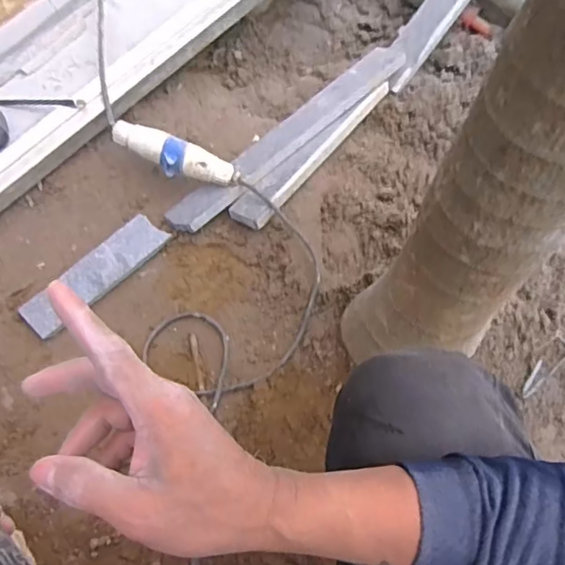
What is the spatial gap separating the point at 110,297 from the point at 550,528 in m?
0.737

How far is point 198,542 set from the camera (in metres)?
0.242

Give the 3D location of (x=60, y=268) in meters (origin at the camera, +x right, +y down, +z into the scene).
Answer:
(-0.367, -0.016, 0.880)

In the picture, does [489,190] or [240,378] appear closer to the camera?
[489,190]

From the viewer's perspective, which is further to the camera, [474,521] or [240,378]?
[240,378]

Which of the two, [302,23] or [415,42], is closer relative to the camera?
[415,42]

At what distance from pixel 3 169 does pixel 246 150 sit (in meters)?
0.395

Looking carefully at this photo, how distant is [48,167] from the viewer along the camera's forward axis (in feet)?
2.977

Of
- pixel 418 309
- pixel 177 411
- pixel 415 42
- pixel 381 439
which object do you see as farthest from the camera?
pixel 415 42

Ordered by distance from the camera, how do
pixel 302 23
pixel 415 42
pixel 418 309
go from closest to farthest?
pixel 418 309 < pixel 415 42 < pixel 302 23

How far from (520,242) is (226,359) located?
1.559ft

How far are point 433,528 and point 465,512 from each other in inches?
0.76

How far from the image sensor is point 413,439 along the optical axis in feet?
1.154

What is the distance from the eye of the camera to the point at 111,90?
927 mm

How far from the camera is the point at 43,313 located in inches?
32.30

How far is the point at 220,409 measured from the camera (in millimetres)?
767

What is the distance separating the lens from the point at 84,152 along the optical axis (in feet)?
3.116

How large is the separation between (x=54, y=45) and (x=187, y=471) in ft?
3.127

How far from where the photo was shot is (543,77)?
0.350 meters

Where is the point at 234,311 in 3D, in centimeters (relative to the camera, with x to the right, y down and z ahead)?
(-7.8, 5.4, 85.6)

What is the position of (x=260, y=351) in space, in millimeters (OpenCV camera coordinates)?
(-36, 113, 813)

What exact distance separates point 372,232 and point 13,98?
62.4 cm

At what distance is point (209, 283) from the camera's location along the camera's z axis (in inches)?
34.76
